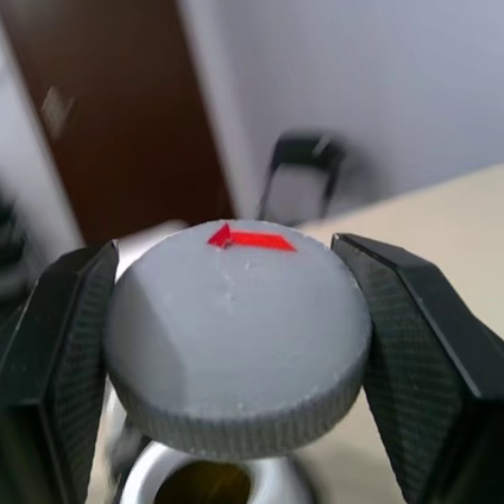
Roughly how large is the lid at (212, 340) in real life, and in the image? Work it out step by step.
Real size: about 4.5 cm
Edge pixels: (104, 340), (369, 340)
Size in pixels = 369 - 104 = 265 px
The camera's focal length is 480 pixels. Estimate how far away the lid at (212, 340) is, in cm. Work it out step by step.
Depth = focal length * real size / size in pixels = 480 * 4.5 / 265 = 8.2 cm
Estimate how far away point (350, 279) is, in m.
0.090
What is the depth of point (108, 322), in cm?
8.5
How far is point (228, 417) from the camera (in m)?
0.069
